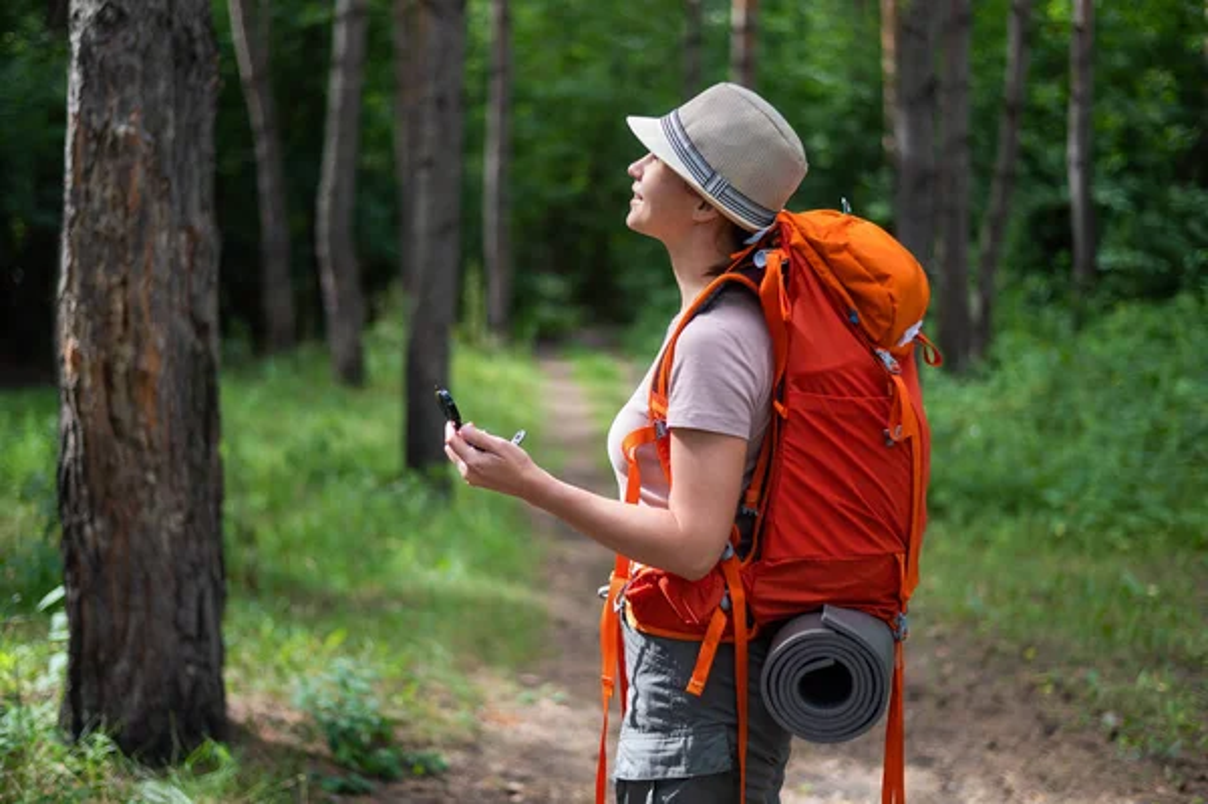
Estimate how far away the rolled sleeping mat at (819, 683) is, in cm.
242.4
